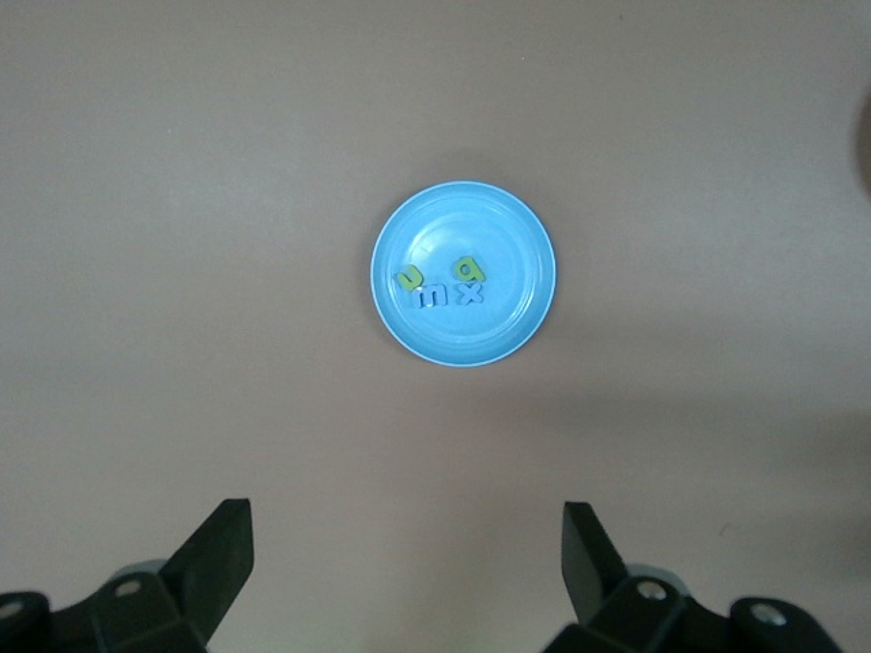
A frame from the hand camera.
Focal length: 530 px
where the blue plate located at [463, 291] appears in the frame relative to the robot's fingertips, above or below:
Above.
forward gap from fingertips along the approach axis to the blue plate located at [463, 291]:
43.2 centimetres.
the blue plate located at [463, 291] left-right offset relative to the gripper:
Right by 3.6 centimetres.
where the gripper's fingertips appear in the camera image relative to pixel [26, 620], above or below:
Above.
